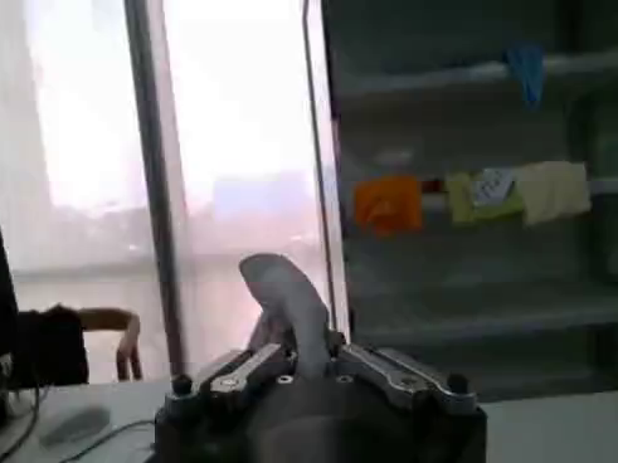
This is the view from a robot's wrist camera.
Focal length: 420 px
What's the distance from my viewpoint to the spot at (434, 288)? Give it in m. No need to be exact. 1.53
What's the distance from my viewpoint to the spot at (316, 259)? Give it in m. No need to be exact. 1.73
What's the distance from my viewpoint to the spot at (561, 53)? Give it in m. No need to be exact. 1.55
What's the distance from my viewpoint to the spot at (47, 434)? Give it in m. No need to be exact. 0.62
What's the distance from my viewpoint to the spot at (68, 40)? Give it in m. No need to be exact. 1.70
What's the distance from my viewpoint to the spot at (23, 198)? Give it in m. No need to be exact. 1.74
